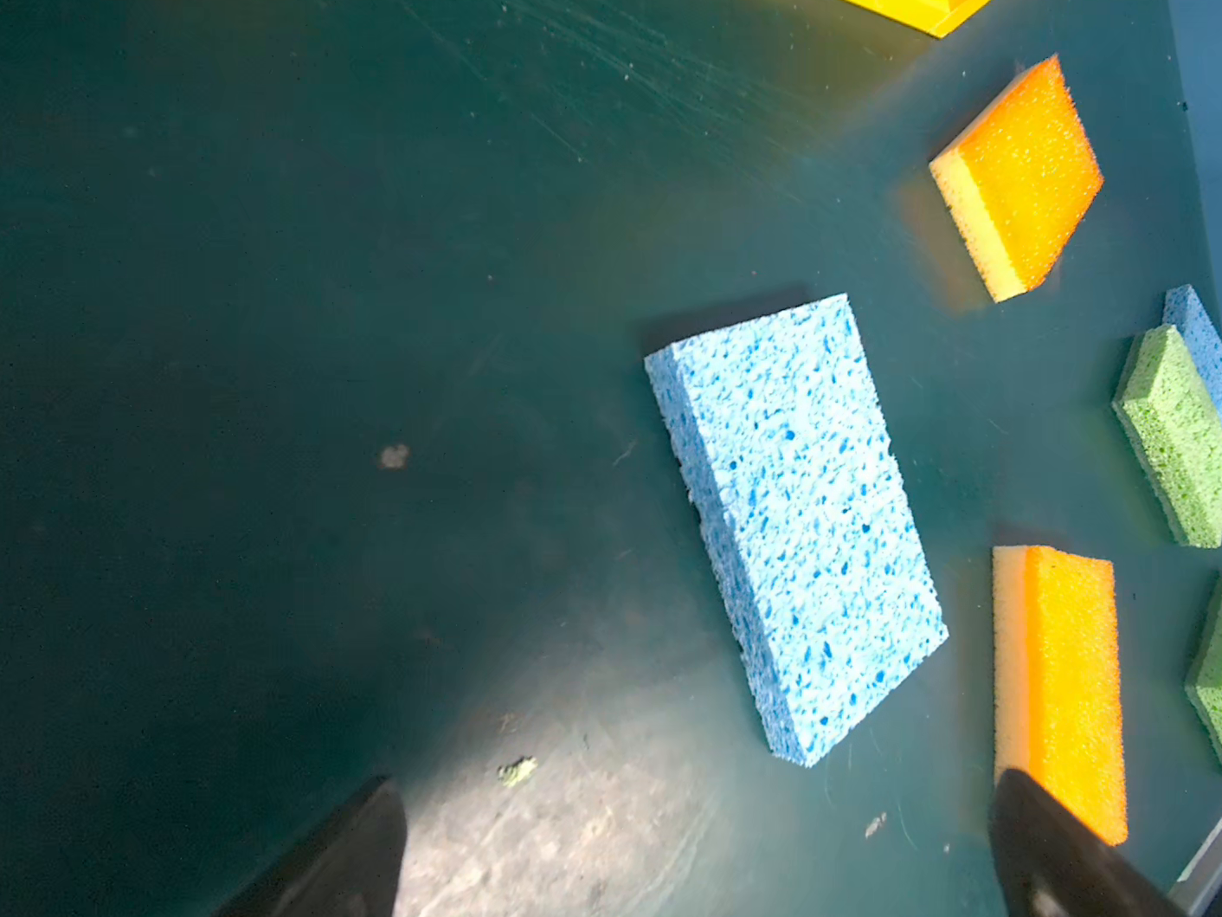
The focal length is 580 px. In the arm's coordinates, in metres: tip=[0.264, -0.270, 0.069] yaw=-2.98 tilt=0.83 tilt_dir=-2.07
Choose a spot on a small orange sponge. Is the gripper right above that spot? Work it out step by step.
Small orange sponge: pixel (1017, 173)
Going straight down, the gripper lands at: (555, 710)
Offset right in the image ≈ 0.198 m
Offset up in the image ≈ 0.191 m
Image right, in the arm's axes = (cos(yaw), sin(yaw)) = (cos(-2.98), sin(-2.98)) = (-0.987, -0.161)
Image up, in the arm's axes = (-sin(yaw), cos(yaw)) = (0.161, -0.987)
Move = offset right · image right + offset up · image up = 0.198 · (-0.987, -0.161) + 0.191 · (0.161, -0.987) = (-0.165, -0.220) m
New position = tip + move = (0.264, -0.270) + (-0.165, -0.220) = (0.099, -0.490) m
Length of the move = √((-0.165)² + (-0.220)²) = 0.275 m
Lined up (within 0.02 m)? 0.275 ≥ 0.02, so no
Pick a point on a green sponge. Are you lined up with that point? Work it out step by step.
Green sponge: pixel (1161, 403)
Going straight down, the gripper lands at: (555, 710)
Offset right in the image ≈ 0.343 m
Offset up in the image ≈ 0.111 m
Image right, in the arm's axes = (cos(yaw), sin(yaw)) = (cos(-2.98), sin(-2.98)) = (-0.987, -0.161)
Image up, in the arm's axes = (-sin(yaw), cos(yaw)) = (0.161, -0.987)
Move = offset right · image right + offset up · image up = 0.343 · (-0.987, -0.161) + 0.111 · (0.161, -0.987) = (-0.321, -0.165) m
New position = tip + move = (0.264, -0.270) + (-0.321, -0.165) = (-0.057, -0.435) m
Length of the move = √((-0.321)² + (-0.165)²) = 0.361 m
Lined up (within 0.02 m)? 0.361 ≥ 0.02, so no
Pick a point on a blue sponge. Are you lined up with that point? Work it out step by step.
Blue sponge: pixel (763, 390)
Going straight down, the gripper lands at: (555, 710)
Offset right in the image ≈ 0.054 m
Offset up in the image ≈ 0.078 m
Image right, in the arm's axes = (cos(yaw), sin(yaw)) = (cos(-2.98), sin(-2.98)) = (-0.987, -0.161)
Image up, in the arm's axes = (-sin(yaw), cos(yaw)) = (0.161, -0.987)
Move = offset right · image right + offset up · image up = 0.054 · (-0.987, -0.161) + 0.078 · (0.161, -0.987) = (-0.041, -0.086) m
New position = tip + move = (0.264, -0.270) + (-0.041, -0.086) = (0.223, -0.356) m
Length of the move = √((-0.041)² + (-0.086)²) = 0.095 m
Lined up (within 0.02 m)? 0.095 ≥ 0.02, so no
